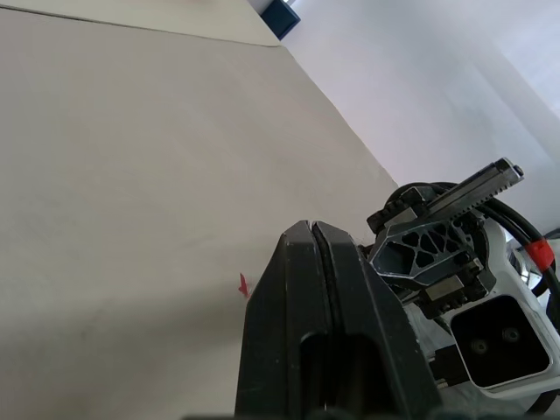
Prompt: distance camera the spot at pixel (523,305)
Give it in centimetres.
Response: 16.1 centimetres from the camera.

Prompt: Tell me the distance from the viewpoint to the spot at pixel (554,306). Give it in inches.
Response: Close to 6.7 inches.

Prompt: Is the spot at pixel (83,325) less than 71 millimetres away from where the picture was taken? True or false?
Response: false

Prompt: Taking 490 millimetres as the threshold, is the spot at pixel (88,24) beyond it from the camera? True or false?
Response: false

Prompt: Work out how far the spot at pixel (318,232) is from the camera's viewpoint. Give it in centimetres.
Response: About 8.3 centimetres from the camera.

